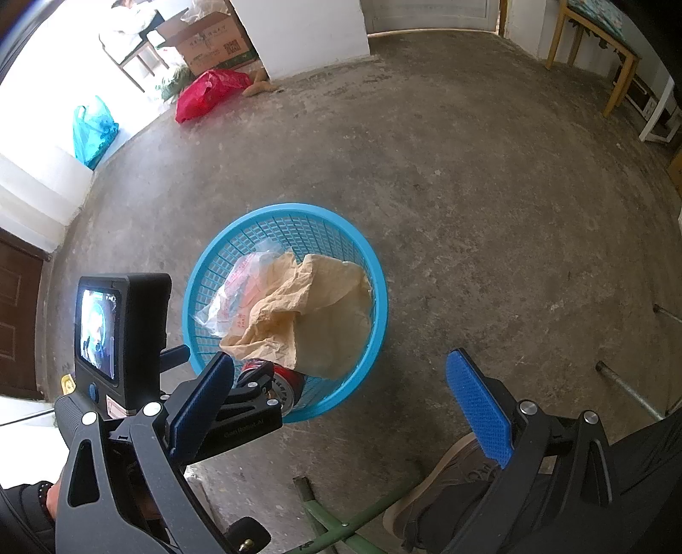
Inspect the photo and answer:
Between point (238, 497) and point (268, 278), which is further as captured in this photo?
point (238, 497)

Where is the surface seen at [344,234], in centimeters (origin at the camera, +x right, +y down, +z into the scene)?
(0.7, -5.3, 28.2)

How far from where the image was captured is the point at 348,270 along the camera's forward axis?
276 mm

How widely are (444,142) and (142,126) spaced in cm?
160.1

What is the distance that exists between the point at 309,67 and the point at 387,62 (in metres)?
0.304

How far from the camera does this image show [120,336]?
0.087 metres

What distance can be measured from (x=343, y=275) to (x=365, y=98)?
2.246 feet

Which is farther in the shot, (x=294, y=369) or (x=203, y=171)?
(x=203, y=171)

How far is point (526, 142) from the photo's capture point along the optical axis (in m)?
0.513

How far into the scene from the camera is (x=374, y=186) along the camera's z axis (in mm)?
548

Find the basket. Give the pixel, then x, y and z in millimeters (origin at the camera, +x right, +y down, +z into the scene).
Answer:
(379, 272), at (40, -10, 256)

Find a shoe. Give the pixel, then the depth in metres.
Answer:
[443, 481], 0.295 metres

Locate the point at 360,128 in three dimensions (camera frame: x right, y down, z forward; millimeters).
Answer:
(60, -415, 616)

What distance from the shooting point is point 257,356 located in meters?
0.234

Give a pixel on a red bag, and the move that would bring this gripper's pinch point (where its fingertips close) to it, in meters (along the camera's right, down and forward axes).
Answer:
(209, 93), offset (-0.501, -0.771, 0.602)

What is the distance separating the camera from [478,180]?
50.6 centimetres

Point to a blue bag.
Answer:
(91, 132)

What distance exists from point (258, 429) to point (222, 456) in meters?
0.459

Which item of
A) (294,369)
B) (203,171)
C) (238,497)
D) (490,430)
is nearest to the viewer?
(490,430)

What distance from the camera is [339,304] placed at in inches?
10.71

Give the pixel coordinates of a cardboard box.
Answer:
[209,38]

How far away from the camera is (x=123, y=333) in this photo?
0.087 m
